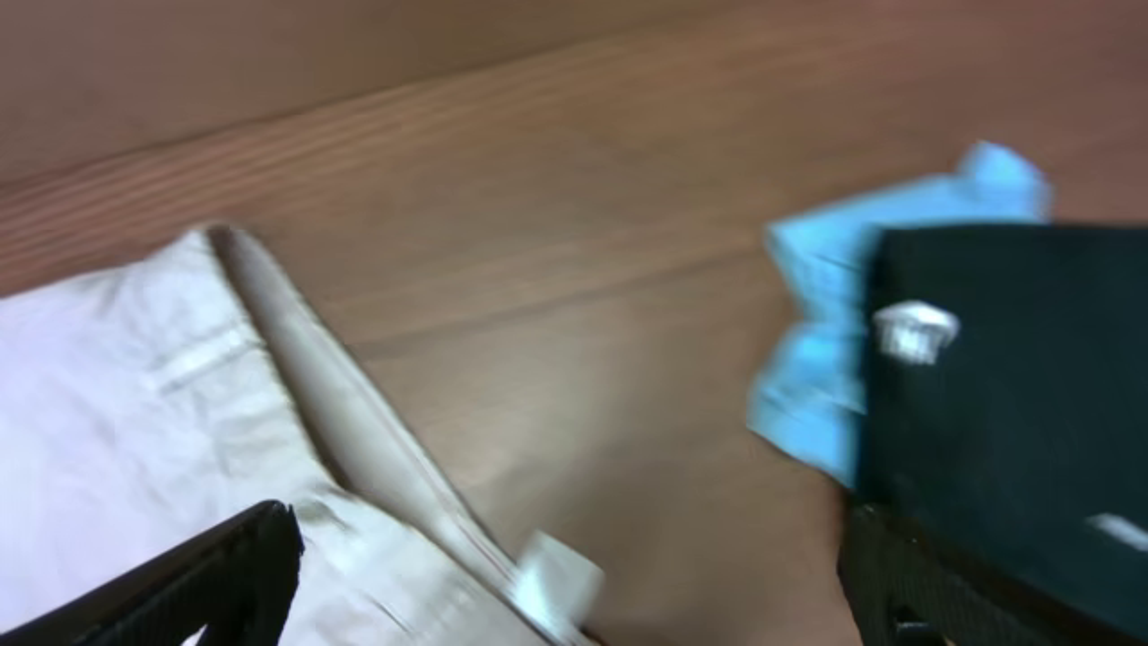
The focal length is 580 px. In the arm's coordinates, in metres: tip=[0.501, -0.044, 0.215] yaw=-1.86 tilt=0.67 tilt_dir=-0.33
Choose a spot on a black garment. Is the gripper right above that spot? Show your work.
Black garment: at (1023, 395)
Going straight down, the gripper lands at: (557, 483)
Error right in the picture ≈ 0.203 m
Error up in the picture ≈ 0.040 m
Picture right, in the arm's axes = (cos(yaw), sin(yaw)) = (cos(-1.86), sin(-1.86)) = (-0.285, -0.958)
Picture up, in the arm's axes = (-sin(yaw), cos(yaw)) = (0.958, -0.285)
Move = error right * picture right + error up * picture up = 0.203 * (-0.285, -0.958) + 0.040 * (0.958, -0.285) = (-0.020, -0.206) m
Goal = tip + move = (0.501, -0.044) + (-0.020, -0.206) = (0.481, -0.250) m
Distance to move = sqrt((-0.020)^2 + (-0.206)^2) = 0.207 m
Lined up (within 0.02 m)? 0.207 >= 0.02, so no
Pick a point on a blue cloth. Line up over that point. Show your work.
Blue cloth: at (808, 386)
Going straight down, the gripper lands at: (557, 483)
Error right in the picture ≈ 0.129 m
Error up in the picture ≈ 0.050 m
Picture right, in the arm's axes = (cos(yaw), sin(yaw)) = (cos(-1.86), sin(-1.86)) = (-0.285, -0.958)
Picture up, in the arm's axes = (-sin(yaw), cos(yaw)) = (0.958, -0.285)
Move = error right * picture right + error up * picture up = 0.129 * (-0.285, -0.958) + 0.050 * (0.958, -0.285) = (0.011, -0.138) m
Goal = tip + move = (0.501, -0.044) + (0.011, -0.138) = (0.512, -0.182) m
Distance to move = sqrt(0.011^2 + (-0.138)^2) = 0.138 m
Lined up before moving (within 0.02 m)? 0.138 >= 0.02, so no
